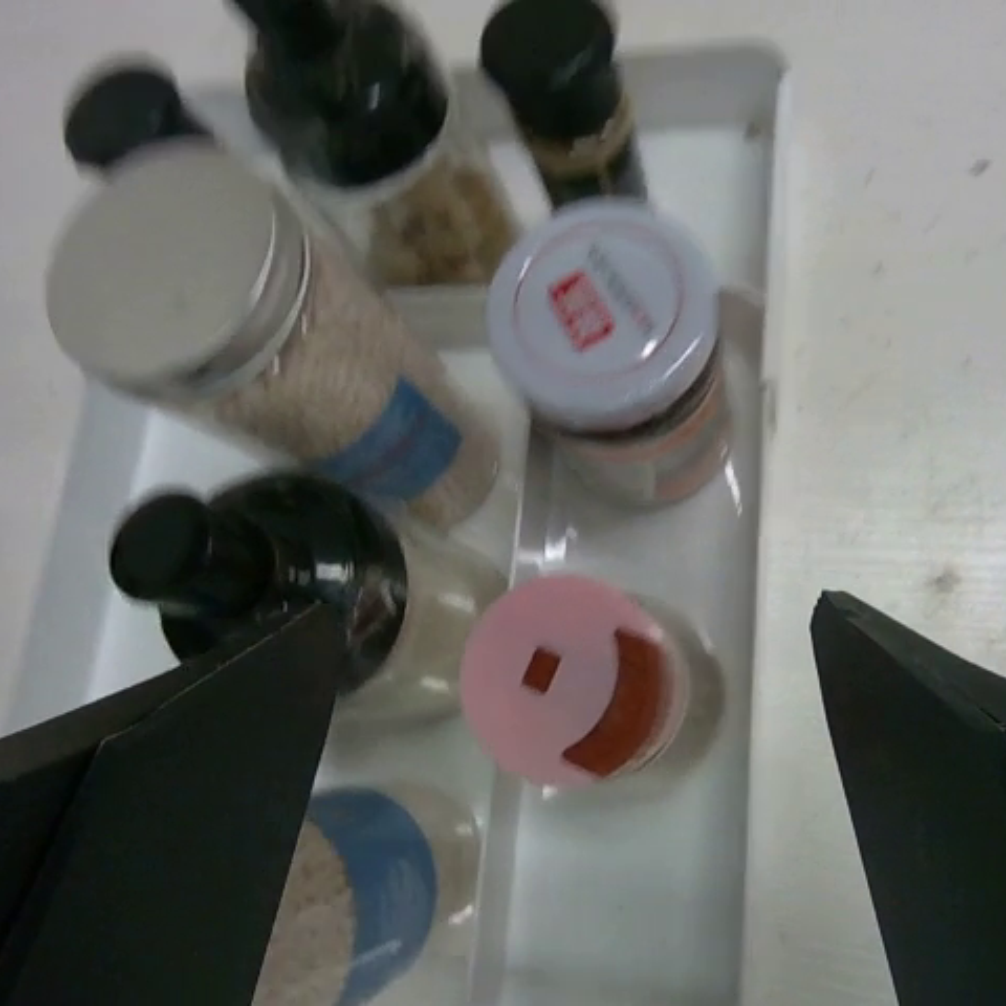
Q: What distance is the tray from the camera at?
A: Its depth is about 10.6 in.
Q: For my lab report, what is the width of the round cap at pixel [602, 302]?
A: About 2.3 in, judging by the image.
Q: The round cap at pixel [602, 302] from the black-capped bottle at pixel [545, 51], distance?
A: Somewhere around 3.1 in.
